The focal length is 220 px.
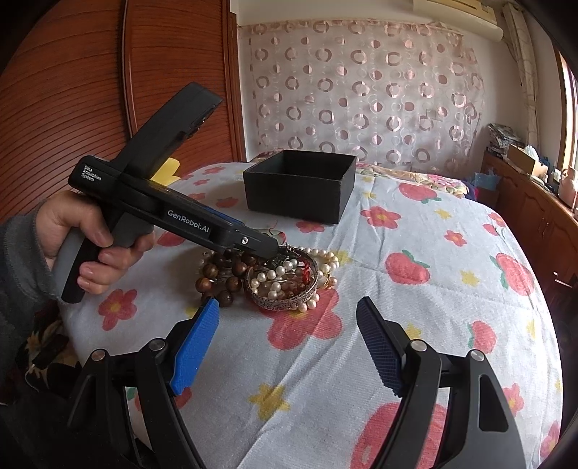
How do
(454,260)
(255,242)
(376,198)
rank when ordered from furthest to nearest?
1. (376,198)
2. (454,260)
3. (255,242)

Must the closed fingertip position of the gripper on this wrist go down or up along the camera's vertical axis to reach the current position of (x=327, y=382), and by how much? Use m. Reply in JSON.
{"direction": "down", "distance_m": 0.052}

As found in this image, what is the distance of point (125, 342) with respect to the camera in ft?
0.456

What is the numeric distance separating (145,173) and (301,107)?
7.113ft

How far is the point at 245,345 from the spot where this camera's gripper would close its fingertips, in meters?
0.051

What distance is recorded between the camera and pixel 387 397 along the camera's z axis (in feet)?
0.345

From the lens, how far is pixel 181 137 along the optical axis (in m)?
0.125

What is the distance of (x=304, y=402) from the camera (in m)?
0.110

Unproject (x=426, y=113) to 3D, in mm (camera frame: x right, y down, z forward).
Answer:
(1228, -1148, 1438)

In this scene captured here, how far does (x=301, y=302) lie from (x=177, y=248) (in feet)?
0.547

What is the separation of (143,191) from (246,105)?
2.419 m

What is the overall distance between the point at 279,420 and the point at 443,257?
22.5 centimetres

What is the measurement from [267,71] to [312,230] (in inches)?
88.81

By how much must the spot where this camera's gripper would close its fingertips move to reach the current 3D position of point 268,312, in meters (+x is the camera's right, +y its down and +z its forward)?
(-0.016, 0.018, 0.040)

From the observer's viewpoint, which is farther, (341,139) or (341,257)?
(341,139)

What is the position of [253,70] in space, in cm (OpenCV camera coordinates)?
(-35.2, -176.6, 175.5)

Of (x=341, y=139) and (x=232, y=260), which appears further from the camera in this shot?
(x=341, y=139)

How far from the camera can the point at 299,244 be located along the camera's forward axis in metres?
0.238

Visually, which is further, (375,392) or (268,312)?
(268,312)

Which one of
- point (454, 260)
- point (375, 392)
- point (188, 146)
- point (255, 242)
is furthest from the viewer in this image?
point (188, 146)

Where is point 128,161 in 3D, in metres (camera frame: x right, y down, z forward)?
(-0.102, -0.053, 0.108)

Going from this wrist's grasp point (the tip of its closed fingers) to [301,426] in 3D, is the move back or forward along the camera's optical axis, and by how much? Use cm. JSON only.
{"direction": "back", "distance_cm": 3.2}

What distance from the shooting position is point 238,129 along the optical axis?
1323 mm

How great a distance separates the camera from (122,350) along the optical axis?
0.133 meters

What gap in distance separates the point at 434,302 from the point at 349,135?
2.063 m

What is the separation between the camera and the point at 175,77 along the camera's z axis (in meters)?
0.733

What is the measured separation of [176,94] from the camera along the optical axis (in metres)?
0.111
